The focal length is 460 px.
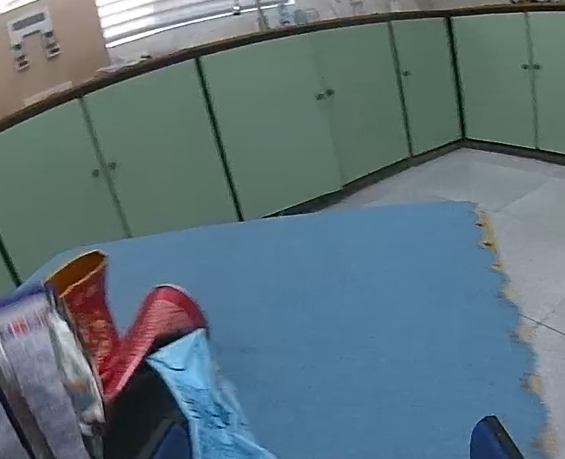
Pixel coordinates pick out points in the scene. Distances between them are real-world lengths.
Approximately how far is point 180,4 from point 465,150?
1661 millimetres

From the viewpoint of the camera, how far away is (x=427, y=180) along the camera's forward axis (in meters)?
2.01

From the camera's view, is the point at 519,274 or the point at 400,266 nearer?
the point at 400,266

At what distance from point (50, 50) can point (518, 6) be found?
1978 mm

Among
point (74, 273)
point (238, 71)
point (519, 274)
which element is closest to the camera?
point (74, 273)

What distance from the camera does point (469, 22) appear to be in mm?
2004

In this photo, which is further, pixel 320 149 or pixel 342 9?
pixel 342 9

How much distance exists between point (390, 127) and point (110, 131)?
1.25 m

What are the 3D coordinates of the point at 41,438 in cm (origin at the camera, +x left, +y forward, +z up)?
(10.4, 15.6, -8.2)

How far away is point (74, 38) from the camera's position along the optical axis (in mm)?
1499

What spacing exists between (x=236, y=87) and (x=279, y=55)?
21.7 cm

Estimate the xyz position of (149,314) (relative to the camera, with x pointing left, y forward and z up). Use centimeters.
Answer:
(8.1, 26.4, -4.9)

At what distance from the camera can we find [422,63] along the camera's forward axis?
2.10 meters

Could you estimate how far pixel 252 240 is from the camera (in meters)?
0.45

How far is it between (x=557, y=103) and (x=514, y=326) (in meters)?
2.00

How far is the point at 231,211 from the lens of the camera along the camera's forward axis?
1772 millimetres

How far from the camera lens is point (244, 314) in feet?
1.08

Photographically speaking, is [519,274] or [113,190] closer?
[519,274]

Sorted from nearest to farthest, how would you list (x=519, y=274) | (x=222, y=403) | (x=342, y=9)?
(x=222, y=403)
(x=519, y=274)
(x=342, y=9)

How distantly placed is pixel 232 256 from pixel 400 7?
2.65 m

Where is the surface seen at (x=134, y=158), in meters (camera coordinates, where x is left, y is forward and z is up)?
(0.517, 1.531, 0.259)

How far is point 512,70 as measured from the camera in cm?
190.8

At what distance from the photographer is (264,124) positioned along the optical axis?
1.74m
